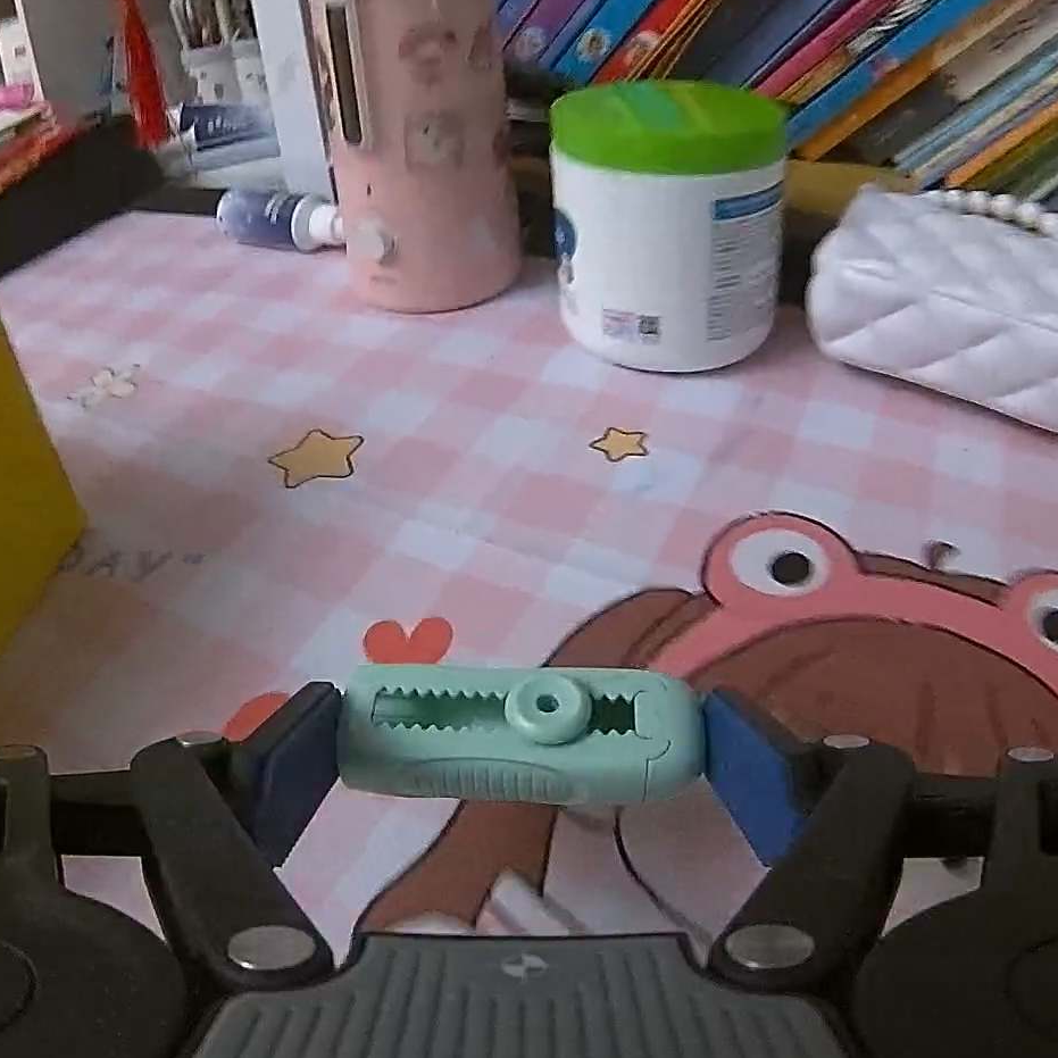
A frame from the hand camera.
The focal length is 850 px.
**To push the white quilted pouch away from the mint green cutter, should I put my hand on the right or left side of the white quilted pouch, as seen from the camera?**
Left.

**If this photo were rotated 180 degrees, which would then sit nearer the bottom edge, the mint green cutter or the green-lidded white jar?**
The green-lidded white jar.

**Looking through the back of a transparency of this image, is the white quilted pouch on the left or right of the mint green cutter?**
Left.

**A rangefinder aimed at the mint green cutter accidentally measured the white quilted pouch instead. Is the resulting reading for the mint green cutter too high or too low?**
Too high.

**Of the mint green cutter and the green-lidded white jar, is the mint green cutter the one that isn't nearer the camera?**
No.

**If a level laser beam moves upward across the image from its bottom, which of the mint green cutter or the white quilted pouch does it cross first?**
The mint green cutter.

